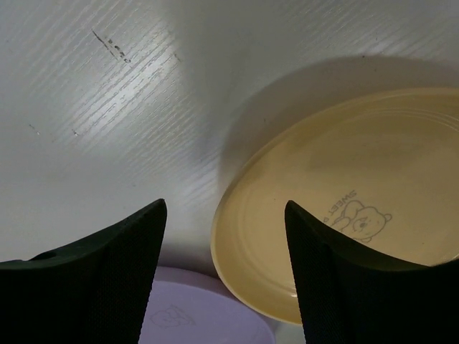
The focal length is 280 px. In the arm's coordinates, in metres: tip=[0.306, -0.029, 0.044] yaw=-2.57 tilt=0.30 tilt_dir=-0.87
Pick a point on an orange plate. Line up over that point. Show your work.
Orange plate: pixel (344, 186)
Going straight down, the gripper lands at: (228, 176)
Error right in the image ~ 0.073 m
Error up in the image ~ -0.010 m
Image right, in the arm's axes = (cos(yaw), sin(yaw)) = (cos(-2.57), sin(-2.57)) = (-0.841, -0.541)
Image up, in the arm's axes = (-sin(yaw), cos(yaw)) = (0.541, -0.841)
Move = error right * image right + error up * image up = 0.073 * (-0.841, -0.541) + (-0.010) * (0.541, -0.841) = (-0.067, -0.031) m
Goal = tip + move = (0.306, -0.029) + (-0.067, -0.031) = (0.239, -0.060) m
Length of the move = sqrt((-0.067)**2 + (-0.031)**2) = 0.074 m
Lined up to begin with (within 0.02 m)? 0.074 >= 0.02, so no
